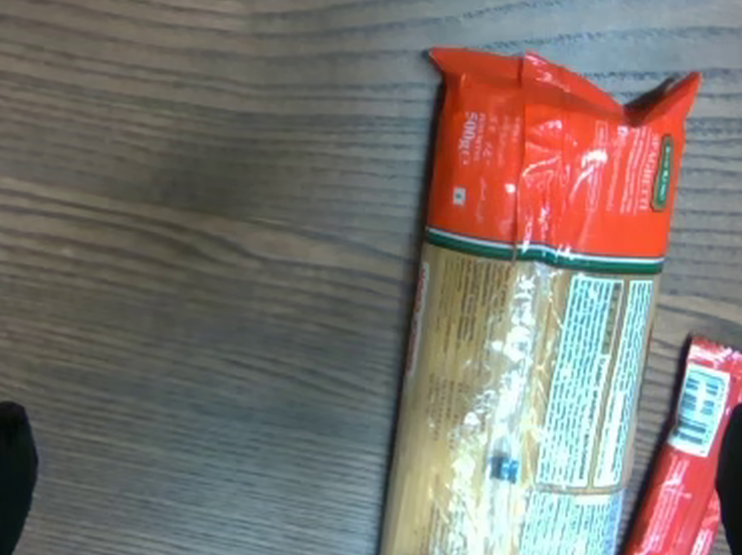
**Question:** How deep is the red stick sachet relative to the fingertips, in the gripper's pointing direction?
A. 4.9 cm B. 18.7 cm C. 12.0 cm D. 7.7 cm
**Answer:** C. 12.0 cm

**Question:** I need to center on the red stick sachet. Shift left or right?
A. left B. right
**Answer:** B. right

